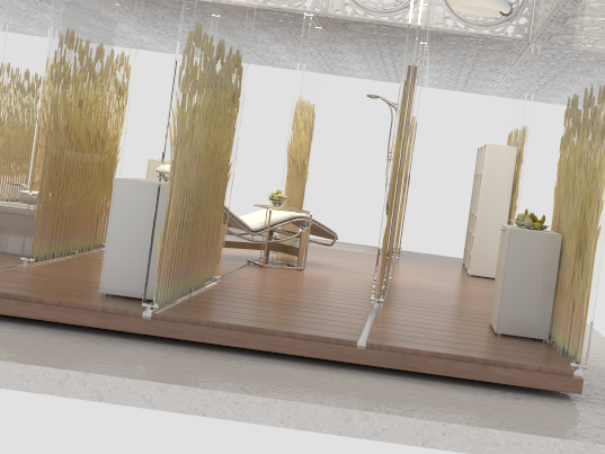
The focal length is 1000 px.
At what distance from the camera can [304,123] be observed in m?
11.4

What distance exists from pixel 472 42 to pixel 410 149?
5.68 ft

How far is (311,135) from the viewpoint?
1221 centimetres

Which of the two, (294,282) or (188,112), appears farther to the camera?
(294,282)

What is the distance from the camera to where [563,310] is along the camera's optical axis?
616 cm

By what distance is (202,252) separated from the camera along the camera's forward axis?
6942 millimetres

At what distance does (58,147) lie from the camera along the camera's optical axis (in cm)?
750

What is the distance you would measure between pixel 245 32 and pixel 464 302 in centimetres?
291

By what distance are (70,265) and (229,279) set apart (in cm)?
118

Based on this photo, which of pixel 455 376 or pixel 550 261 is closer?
pixel 455 376

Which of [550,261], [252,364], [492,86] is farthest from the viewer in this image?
[492,86]

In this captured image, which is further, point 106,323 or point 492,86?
point 492,86

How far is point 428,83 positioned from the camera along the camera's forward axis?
60.4 ft

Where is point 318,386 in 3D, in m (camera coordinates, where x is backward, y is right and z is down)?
(-5.21, 0.09, 0.82)

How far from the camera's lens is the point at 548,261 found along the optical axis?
6.58 metres

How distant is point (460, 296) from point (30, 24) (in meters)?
7.13

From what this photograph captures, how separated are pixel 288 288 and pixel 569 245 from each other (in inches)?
94.5

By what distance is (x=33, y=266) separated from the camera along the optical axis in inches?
287

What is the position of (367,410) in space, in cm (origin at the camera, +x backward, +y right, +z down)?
(-482, 32, 88)

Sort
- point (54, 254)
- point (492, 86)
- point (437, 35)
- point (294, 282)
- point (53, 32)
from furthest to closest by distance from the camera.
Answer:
point (492, 86)
point (437, 35)
point (294, 282)
point (54, 254)
point (53, 32)

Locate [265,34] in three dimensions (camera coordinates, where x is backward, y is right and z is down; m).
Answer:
(-14.60, -0.54, -2.81)

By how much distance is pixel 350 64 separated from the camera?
17.0 meters

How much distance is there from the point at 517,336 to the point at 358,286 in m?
2.06
